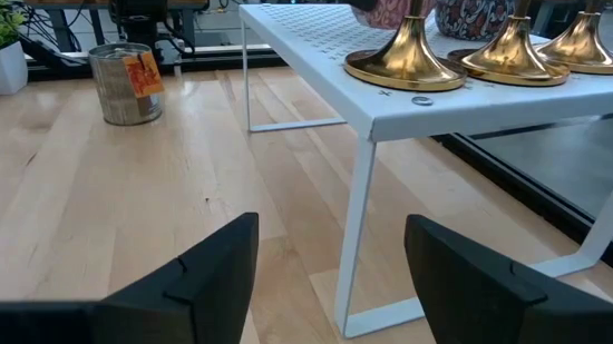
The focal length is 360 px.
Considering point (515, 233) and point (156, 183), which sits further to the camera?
point (156, 183)

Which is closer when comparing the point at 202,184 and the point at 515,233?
the point at 515,233

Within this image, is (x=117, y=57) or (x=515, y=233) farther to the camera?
(x=117, y=57)

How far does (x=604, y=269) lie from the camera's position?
0.292 meters

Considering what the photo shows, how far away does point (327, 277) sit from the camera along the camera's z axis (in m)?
0.272

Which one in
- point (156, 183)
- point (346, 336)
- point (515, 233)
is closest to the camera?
point (346, 336)

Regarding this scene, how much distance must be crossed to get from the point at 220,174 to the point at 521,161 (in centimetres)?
32.4

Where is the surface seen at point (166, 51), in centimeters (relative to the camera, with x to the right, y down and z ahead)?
(-25.8, -22.2, 65.9)

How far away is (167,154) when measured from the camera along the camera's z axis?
1.361 ft

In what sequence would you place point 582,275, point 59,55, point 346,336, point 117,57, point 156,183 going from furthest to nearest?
1. point 59,55
2. point 117,57
3. point 156,183
4. point 582,275
5. point 346,336

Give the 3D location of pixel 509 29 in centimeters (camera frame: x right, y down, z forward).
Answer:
(11.6, -8.1, 20.5)

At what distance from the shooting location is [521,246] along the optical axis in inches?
12.22

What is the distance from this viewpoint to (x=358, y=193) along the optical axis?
0.177 meters

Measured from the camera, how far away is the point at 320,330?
0.769 ft

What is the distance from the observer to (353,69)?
191mm

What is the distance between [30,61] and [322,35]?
1.885 ft

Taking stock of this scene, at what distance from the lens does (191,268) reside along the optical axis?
0.069 m

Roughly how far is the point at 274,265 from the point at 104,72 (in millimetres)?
335

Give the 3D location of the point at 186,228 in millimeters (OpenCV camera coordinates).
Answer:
(-103, 49, 310)

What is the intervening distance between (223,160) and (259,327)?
218mm

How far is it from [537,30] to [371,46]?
3.188m

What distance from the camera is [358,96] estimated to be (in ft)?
0.548

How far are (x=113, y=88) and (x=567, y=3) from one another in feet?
11.075
